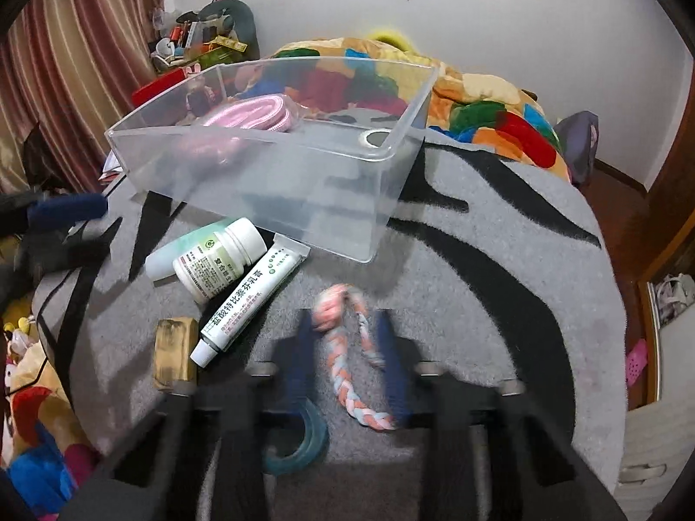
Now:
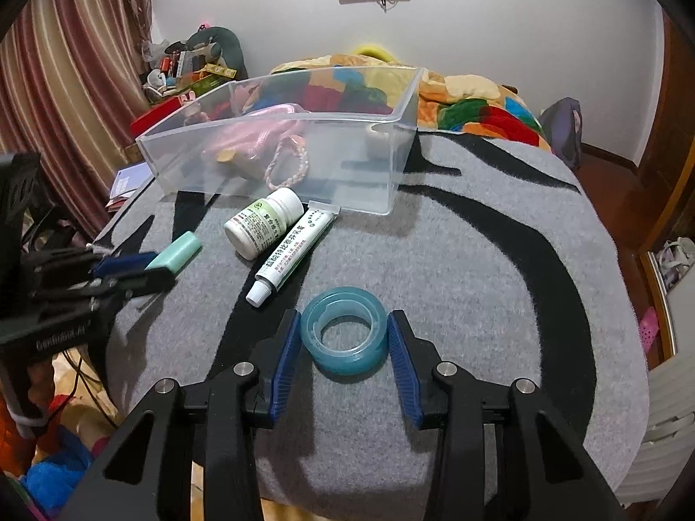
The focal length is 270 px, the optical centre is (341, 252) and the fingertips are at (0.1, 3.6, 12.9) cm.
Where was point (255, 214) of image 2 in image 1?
[204, 257]
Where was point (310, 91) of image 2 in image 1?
[315, 77]
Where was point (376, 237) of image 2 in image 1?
[349, 294]
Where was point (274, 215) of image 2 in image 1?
[226, 259]
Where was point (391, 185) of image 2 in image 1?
[377, 221]
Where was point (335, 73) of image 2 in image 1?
[344, 61]
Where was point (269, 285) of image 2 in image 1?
[214, 347]
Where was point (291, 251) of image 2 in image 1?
[243, 308]
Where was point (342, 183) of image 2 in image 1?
[320, 209]
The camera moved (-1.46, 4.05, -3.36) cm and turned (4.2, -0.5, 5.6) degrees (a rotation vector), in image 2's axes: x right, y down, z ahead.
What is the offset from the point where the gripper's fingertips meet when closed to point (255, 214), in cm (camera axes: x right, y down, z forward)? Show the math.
In image 1: (204, 257)
Lens distortion: small
Corrected for the turn = (204, 257) rotated by (-4.2, 0.5, -5.6) degrees = (208, 290)
Parallax in y = 290 - 214 = 76 px
Pixels from centre = 290 - 252 = 38 px
Depth = (focal length · move down - pixels from centre · move ahead) / parallax = (270 · 4.05 - 38 · (-3.36)) / 76 = (1093.5 - (-127.68)) / 76 = 1221.18 / 76 = 16.1 cm
Right of the camera ≈ -5.4 cm
Down from the camera ≈ -2.4 cm
Offset = (right, down, depth) - fingertips = (-5.4, -2.4, 16.1) - (0.1, 3.6, 12.9) = (-5.5, -6.0, 3.2) cm
Between the fingers? no
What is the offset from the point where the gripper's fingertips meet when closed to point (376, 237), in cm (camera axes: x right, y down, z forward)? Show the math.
In image 1: (349, 294)
Lens distortion: small
Corrected for the turn = (349, 294) rotated by (-4.2, 0.5, -5.6) degrees = (357, 313)
Parallax in y = 313 - 237 = 76 px
Pixels from centre = 313 - 252 = 61 px
Depth = (focal length · move down - pixels from centre · move ahead) / parallax = (270 · 4.05 - 61 · (-3.36)) / 76 = (1093.5 - (-204.96)) / 76 = 1298.46 / 76 = 17.1 cm
Right of the camera = (x - centre x) · depth / focal length = (376 - 341) · 17.1 / 270 = 2.2 cm
Down from the camera = (y - centre y) · depth / focal length = (237 - 252) · 17.1 / 270 = -0.9 cm
Offset = (right, down, depth) - fingertips = (2.2, -0.9, 17.1) - (0.1, 3.6, 12.9) = (2.1, -4.5, 4.2) cm
Between the fingers? no
